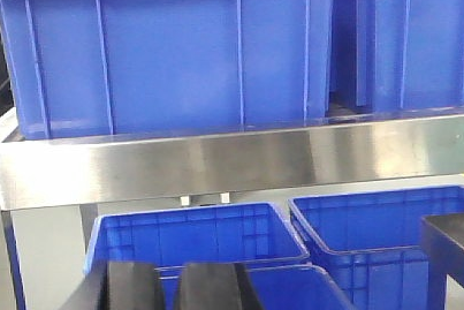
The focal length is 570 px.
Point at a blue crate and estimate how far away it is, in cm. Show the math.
Location: (211, 48)
Opposite edges: (8, 64), (330, 38)
Size in pixels = √((330 - 8)² + (64 - 38)²) = 323 px
Physical size ≈ 31.9 cm
Depth = focal length × physical size / size in pixels = 570 × 31.9 / 323 = 56.3 cm
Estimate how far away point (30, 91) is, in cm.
57.4
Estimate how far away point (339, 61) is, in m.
0.663
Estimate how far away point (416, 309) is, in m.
1.086
